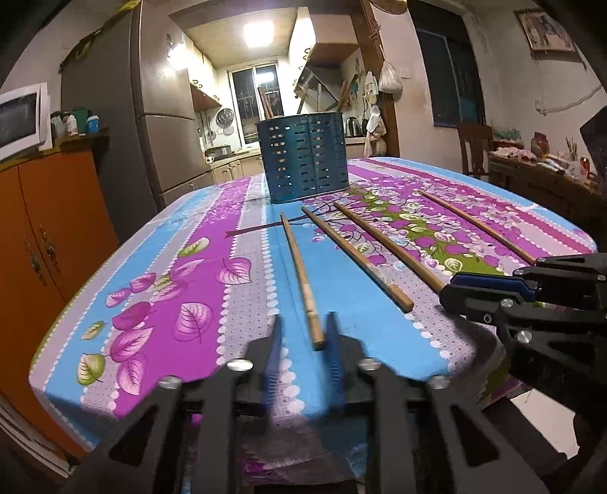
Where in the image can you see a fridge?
[125, 114]

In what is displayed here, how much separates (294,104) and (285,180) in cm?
353.2

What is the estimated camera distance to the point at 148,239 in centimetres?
35.8

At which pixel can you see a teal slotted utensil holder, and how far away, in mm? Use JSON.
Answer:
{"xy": [304, 156], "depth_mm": 349}

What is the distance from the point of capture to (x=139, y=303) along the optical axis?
18.3cm

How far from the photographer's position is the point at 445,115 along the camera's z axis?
1.389 m

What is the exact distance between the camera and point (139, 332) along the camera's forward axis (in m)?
0.148

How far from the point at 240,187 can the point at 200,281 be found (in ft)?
1.515

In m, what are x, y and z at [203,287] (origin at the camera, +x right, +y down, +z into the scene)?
(-0.087, 0.025, 0.192)

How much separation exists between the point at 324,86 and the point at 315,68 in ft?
0.754

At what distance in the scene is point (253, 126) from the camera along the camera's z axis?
128.20 inches

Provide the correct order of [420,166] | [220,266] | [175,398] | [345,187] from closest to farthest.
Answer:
[175,398] → [220,266] → [345,187] → [420,166]

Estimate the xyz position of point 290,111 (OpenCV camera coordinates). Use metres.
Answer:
(-0.185, -2.288, 3.132)

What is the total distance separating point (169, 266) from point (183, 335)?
130 mm

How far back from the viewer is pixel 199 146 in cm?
117.8

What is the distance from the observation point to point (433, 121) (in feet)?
4.529

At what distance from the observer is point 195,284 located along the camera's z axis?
199mm

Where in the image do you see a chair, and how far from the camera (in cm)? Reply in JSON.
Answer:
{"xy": [474, 148], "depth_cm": 143.8}

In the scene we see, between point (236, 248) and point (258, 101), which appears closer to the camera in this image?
point (236, 248)

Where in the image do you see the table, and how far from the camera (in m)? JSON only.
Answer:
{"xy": [190, 243], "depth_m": 0.292}

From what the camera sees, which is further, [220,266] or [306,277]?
[220,266]
